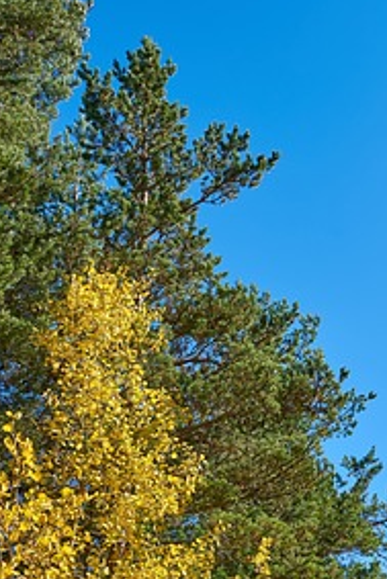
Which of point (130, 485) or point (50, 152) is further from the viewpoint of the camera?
point (50, 152)

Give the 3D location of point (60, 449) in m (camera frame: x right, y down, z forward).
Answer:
(-1.17, 1.41, 7.12)

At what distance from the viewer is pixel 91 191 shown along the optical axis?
36.7 feet

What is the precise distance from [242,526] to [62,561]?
254 inches

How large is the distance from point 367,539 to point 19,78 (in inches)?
360

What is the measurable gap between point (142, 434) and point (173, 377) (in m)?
2.53

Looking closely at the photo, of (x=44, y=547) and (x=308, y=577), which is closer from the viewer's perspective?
(x=44, y=547)

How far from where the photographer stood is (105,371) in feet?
25.3

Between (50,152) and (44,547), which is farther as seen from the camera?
(50,152)

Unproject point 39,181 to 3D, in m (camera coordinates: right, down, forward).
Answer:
(-2.04, -1.40, 11.37)

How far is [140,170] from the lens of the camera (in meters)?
12.7

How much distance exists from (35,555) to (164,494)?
119 inches

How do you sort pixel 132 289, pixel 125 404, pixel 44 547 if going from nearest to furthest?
pixel 44 547
pixel 125 404
pixel 132 289

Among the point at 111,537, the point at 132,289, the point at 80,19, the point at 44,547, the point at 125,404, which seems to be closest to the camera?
the point at 44,547

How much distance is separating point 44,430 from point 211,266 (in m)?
4.51

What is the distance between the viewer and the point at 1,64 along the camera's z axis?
1168 centimetres

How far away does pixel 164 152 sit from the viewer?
12706 mm

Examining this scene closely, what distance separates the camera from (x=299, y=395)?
1427 cm

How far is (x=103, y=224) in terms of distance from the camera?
440 inches

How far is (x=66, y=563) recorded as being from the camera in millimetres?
3965

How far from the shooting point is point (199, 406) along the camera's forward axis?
10955 mm

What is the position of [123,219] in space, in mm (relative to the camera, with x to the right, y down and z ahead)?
(-920, -891, 11209)

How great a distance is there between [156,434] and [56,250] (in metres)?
3.74
